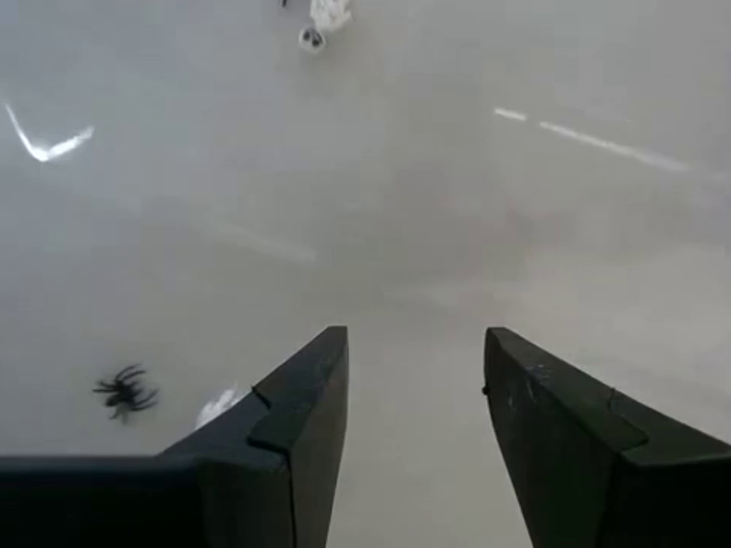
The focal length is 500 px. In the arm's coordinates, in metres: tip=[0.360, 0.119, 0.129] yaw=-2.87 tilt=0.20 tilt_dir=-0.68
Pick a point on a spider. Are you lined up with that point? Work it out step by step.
Spider: at (125, 390)
Going straight down, the gripper lands at: (434, 257)
Offset right in the picture ≈ -0.158 m
Offset up in the picture ≈ -0.072 m
Picture right, in the arm's axes = (cos(yaw), sin(yaw)) = (cos(-2.87), sin(-2.87)) = (-0.963, -0.268)
Picture up, in the arm's axes = (-sin(yaw), cos(yaw)) = (0.268, -0.963)
Move = offset right × picture right + offset up × picture up = -0.158 × (-0.963, -0.268) + (-0.072) × (0.268, -0.963) = (0.133, 0.112) m
Goal = tip + move = (0.360, 0.119) + (0.133, 0.112) = (0.493, 0.231) m
Distance to move = √(0.133² + 0.112²) = 0.174 m
Lined up (within 0.02 m)? 0.174 ≥ 0.02, so no
